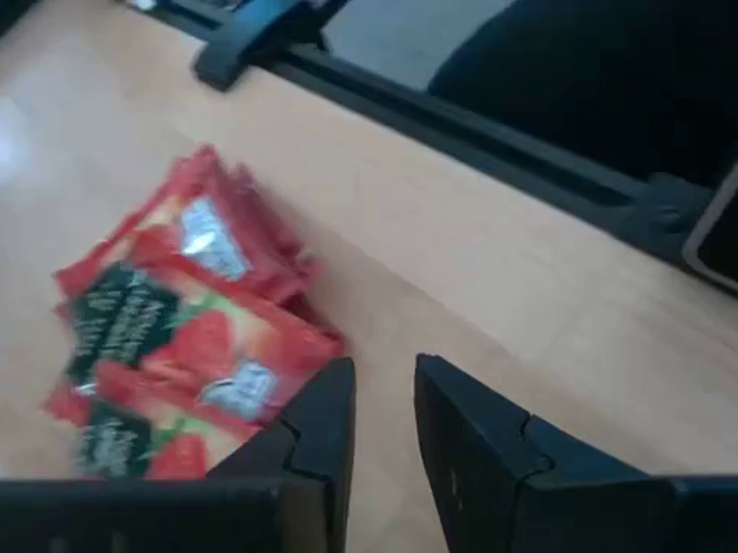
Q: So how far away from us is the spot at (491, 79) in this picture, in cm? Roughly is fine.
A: around 19 centimetres
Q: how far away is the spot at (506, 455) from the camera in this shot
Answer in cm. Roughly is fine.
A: around 6 centimetres
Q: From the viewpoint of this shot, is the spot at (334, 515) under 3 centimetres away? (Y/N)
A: N
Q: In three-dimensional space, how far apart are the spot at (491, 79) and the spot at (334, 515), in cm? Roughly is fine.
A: around 17 centimetres
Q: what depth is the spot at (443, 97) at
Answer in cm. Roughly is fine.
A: around 19 centimetres
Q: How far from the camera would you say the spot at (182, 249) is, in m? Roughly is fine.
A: around 0.16 metres
